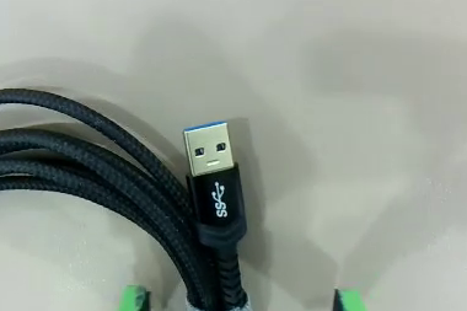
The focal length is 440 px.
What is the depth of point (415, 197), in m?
0.138
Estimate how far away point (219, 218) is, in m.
0.121
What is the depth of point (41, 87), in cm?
12.4
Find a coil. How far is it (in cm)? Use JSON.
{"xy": [96, 155], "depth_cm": 11.8}
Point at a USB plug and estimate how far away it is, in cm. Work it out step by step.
Position in the image: (214, 167)
Edges: (202, 126), (228, 250)
Apparent span = √((228 - 202)² + (250 - 126)²) = 127 px
Physical span ≈ 3.5 cm
Depth = focal length × physical span / apparent span = 440 × 3.5 / 127 = 12.1 cm
